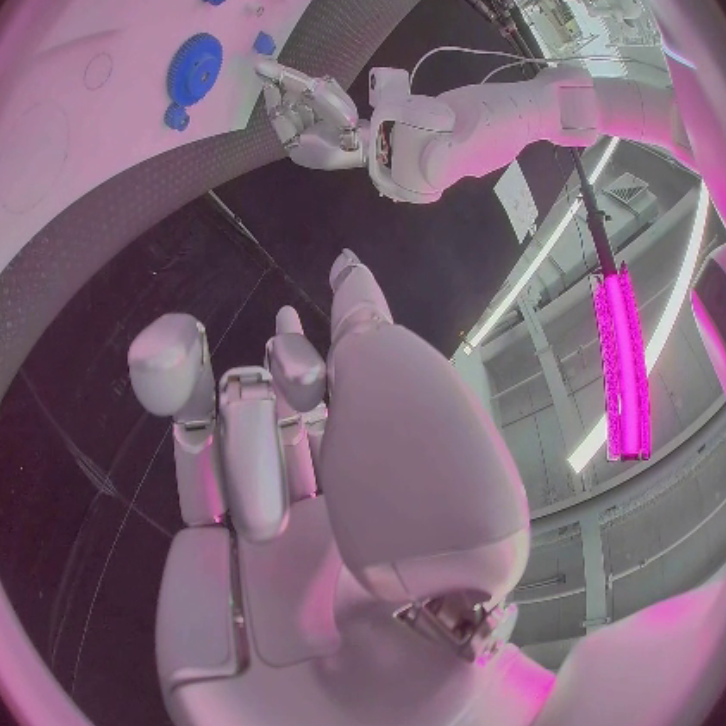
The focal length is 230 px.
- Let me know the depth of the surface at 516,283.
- Maybe 7.1 feet.
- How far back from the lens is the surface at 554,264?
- I'd say 7.9 feet.
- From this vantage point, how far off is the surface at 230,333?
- Roughly 2.5 feet from the viewpoint.
